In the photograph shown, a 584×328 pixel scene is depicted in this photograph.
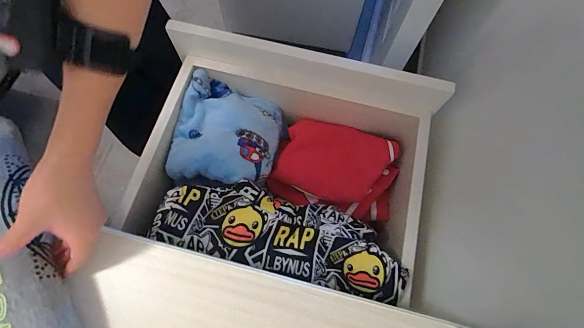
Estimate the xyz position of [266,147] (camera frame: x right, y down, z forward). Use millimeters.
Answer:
(-47, -30, 549)

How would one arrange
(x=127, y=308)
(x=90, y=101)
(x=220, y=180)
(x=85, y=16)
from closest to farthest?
(x=85, y=16) → (x=90, y=101) → (x=127, y=308) → (x=220, y=180)

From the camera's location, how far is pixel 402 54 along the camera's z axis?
0.565m

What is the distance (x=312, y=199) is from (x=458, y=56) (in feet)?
1.520

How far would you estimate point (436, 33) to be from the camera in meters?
0.766

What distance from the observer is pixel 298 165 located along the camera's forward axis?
0.605m

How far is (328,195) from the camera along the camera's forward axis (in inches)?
23.06

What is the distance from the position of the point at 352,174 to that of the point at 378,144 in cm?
7.5

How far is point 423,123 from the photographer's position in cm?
51.1

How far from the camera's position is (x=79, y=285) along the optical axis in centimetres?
33.2

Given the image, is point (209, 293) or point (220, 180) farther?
point (220, 180)

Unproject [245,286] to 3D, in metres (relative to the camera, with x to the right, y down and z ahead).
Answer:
(-0.053, 0.141, 0.347)

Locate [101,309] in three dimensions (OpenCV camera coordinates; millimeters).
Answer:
(-211, 162, 335)

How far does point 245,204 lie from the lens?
469 millimetres

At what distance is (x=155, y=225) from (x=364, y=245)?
0.997ft

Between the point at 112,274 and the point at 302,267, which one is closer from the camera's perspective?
the point at 112,274

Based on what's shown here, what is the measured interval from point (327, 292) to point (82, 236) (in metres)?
0.262

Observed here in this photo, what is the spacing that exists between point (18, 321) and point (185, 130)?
0.334m

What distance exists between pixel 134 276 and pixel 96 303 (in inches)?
1.76

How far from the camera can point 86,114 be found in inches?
10.99

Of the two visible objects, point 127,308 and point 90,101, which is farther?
point 127,308

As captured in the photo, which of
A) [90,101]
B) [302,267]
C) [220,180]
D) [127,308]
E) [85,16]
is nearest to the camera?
[85,16]

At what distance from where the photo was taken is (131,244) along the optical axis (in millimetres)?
358
